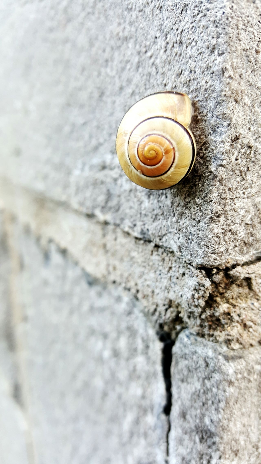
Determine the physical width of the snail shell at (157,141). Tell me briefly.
2.1 cm wide.
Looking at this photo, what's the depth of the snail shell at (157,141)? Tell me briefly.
It's 7.3 cm away.
